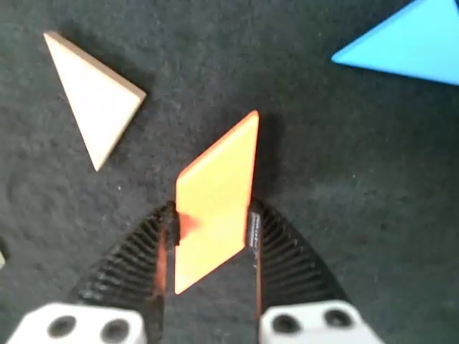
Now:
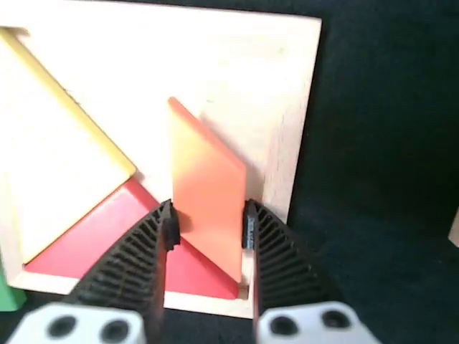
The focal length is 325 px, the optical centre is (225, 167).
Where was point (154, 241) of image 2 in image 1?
on the gripper
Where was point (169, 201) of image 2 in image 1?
moved
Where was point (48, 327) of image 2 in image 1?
on the gripper
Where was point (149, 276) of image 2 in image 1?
on the gripper
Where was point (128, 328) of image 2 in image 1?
on the gripper
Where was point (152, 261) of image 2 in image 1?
on the gripper
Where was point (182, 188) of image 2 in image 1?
moved
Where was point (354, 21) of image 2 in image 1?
out of view
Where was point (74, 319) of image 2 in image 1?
on the gripper
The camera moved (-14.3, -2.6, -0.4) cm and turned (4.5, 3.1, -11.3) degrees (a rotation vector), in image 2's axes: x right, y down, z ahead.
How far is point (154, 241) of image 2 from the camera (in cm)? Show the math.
Match in image 1: it moves with the camera, so can't triangulate
Estimated depth ≈ 10.6 cm
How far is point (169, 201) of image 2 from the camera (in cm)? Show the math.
Match in image 1: it moved, so can't triangulate
Estimated depth ≈ 12.9 cm
